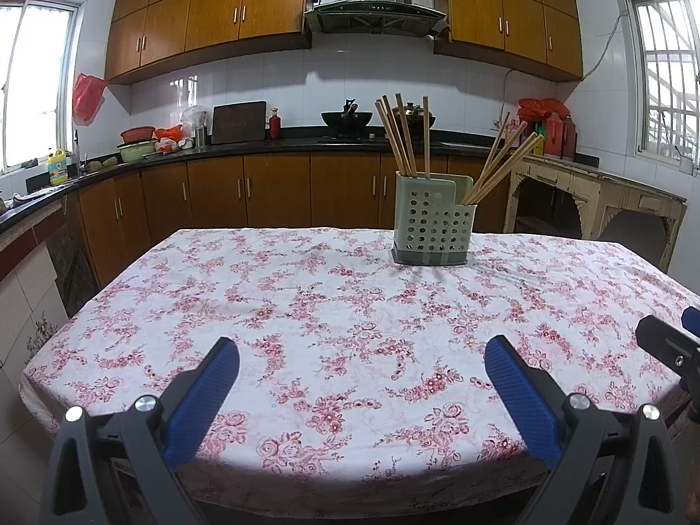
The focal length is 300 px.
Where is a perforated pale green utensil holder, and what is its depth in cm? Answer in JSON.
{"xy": [432, 228], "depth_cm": 47.2}
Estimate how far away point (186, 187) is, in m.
1.559
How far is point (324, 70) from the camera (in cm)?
183.7
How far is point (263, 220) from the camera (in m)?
1.682
